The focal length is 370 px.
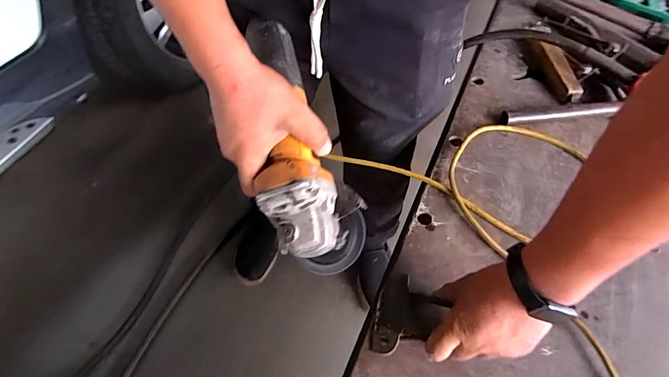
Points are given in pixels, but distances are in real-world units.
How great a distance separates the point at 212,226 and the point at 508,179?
821 millimetres

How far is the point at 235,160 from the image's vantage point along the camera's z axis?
370 millimetres

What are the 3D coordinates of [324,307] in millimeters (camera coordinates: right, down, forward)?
(-28, 329, 1020)

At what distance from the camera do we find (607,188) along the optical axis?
0.29m

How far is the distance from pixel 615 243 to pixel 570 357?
23.8 cm

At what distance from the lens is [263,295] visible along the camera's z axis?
99.6cm

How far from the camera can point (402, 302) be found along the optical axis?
0.45 meters

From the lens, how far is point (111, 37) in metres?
0.95

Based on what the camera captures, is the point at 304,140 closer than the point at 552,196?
Yes

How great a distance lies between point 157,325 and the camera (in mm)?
939

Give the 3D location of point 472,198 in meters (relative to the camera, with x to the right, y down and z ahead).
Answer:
(0.208, 0.015, 0.554)

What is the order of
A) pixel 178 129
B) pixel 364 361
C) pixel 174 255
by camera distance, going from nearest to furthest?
pixel 364 361
pixel 174 255
pixel 178 129

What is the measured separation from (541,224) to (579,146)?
0.20 metres

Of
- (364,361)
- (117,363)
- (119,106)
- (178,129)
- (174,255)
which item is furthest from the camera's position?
(178,129)

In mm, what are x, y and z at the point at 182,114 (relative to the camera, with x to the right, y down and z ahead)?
(-604, -296, 1466)

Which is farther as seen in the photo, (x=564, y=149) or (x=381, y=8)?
(x=564, y=149)

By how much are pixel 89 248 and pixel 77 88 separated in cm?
53.8

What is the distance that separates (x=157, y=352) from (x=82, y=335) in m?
0.44

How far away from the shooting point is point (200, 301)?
3.209 ft

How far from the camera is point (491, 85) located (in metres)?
0.70

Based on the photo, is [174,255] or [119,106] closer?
[174,255]

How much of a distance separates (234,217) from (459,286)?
2.644 ft

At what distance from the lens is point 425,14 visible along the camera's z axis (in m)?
0.46
